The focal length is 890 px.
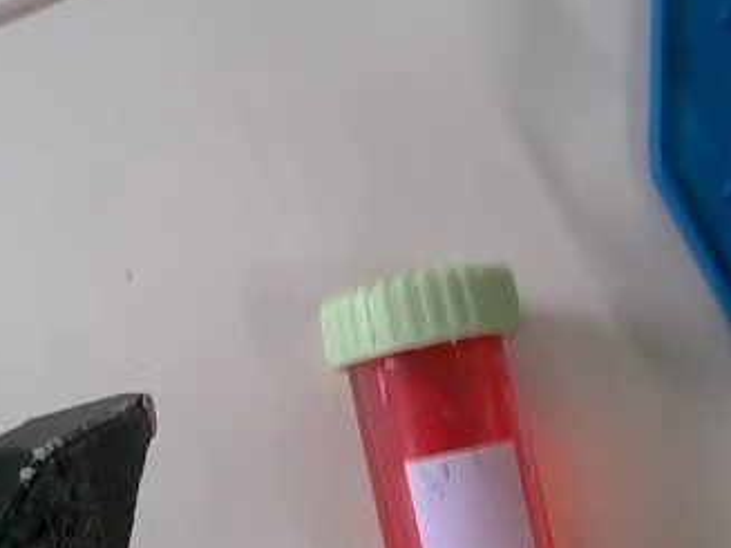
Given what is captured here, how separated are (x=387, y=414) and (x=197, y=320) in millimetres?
43

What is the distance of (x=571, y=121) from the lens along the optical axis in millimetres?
177

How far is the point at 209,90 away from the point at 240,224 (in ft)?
0.090

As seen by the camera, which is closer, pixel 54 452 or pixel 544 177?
pixel 54 452

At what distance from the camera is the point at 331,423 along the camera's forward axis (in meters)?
0.161

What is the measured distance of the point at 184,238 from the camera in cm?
16.8

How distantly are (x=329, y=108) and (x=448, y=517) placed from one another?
83 mm

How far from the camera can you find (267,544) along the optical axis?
15.5cm

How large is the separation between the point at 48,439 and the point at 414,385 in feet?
0.245

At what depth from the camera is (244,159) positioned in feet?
0.566

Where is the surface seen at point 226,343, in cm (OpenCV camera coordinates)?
(-2.6, 1.3, 16.4)

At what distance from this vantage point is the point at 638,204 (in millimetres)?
174

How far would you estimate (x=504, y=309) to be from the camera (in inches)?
5.74

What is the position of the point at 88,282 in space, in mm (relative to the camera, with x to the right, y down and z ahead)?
(-52, 2, 165)

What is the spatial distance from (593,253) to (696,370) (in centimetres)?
3.0

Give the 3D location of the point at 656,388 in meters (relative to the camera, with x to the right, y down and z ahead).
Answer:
(0.056, 0.022, 0.167)

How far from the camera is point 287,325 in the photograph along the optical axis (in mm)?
165

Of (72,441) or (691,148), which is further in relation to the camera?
(691,148)

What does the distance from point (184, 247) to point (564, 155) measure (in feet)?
0.249

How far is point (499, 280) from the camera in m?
0.147
